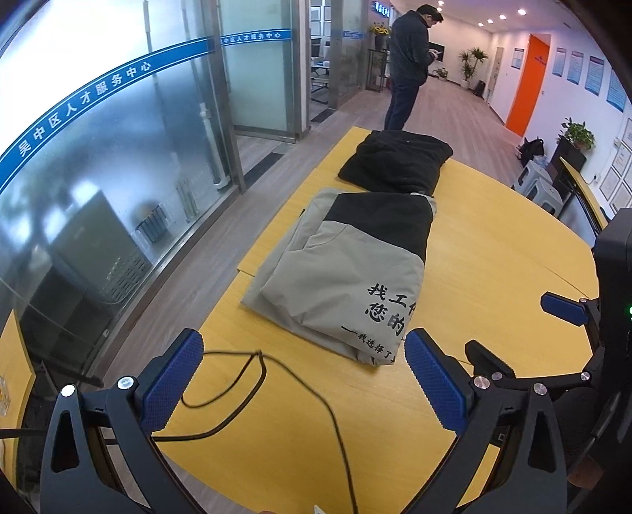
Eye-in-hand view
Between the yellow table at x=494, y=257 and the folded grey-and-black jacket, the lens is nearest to the folded grey-and-black jacket.
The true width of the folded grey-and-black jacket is 28.4 centimetres.
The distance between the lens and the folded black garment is 60.8 centimetres.
